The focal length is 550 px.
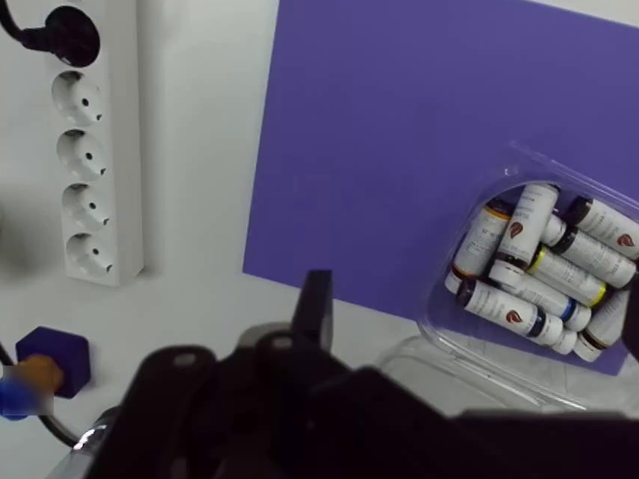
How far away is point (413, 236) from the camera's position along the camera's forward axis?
1.400ft

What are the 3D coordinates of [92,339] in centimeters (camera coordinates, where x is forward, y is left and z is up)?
(54.6, 21.2, -9.4)

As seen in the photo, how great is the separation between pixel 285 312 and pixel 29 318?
0.25 meters

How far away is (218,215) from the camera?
0.46 meters

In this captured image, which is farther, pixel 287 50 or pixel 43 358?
pixel 43 358

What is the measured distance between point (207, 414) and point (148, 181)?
0.38 m

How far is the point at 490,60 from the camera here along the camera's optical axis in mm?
362

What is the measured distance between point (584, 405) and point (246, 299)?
0.30 meters

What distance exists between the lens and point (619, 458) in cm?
8.3

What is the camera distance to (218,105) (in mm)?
422

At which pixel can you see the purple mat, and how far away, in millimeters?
(377, 131), 400 millimeters

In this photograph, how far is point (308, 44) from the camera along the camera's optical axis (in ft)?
1.27

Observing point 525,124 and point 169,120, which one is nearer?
point 525,124

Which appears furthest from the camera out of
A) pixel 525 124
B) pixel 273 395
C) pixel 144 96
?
pixel 144 96

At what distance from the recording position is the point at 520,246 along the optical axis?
36.5 centimetres

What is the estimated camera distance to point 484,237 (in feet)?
1.26

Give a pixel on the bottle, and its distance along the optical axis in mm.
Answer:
[528,224], 362 mm

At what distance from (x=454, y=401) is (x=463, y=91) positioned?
0.26m

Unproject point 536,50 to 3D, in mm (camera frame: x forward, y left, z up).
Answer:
(352, -145, 127)
